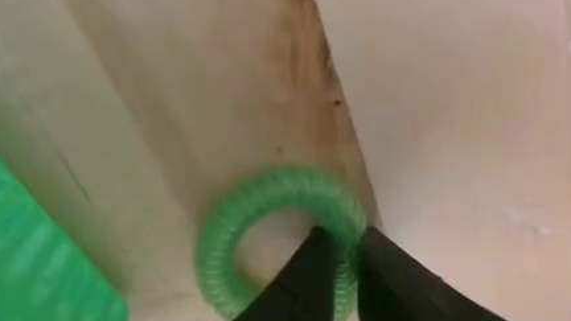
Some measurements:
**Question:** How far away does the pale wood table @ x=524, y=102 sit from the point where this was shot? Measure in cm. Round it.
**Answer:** 9

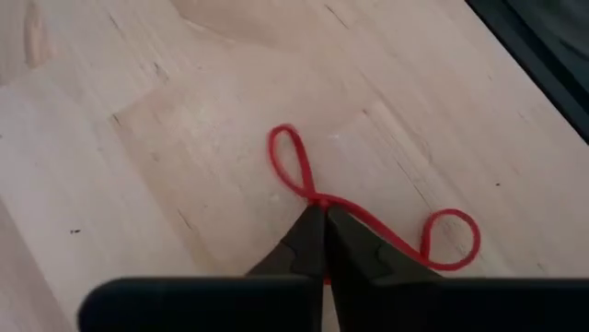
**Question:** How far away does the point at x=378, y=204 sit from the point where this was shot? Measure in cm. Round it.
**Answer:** 10

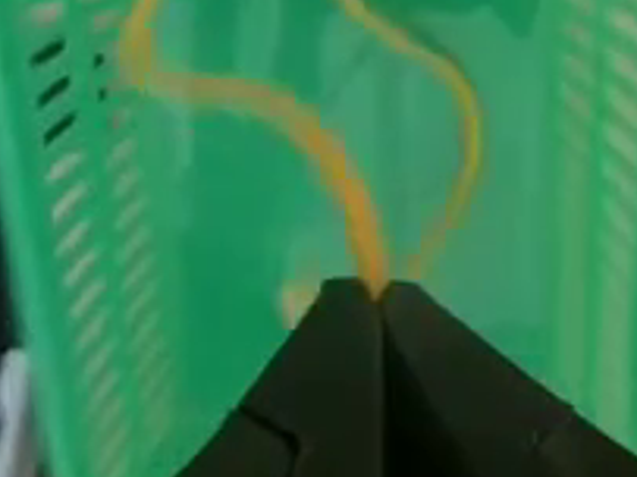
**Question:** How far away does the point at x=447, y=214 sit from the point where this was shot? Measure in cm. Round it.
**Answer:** 23

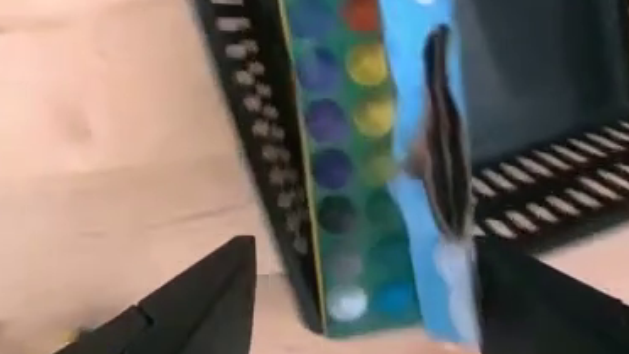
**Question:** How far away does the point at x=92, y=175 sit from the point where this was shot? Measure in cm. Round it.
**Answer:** 18

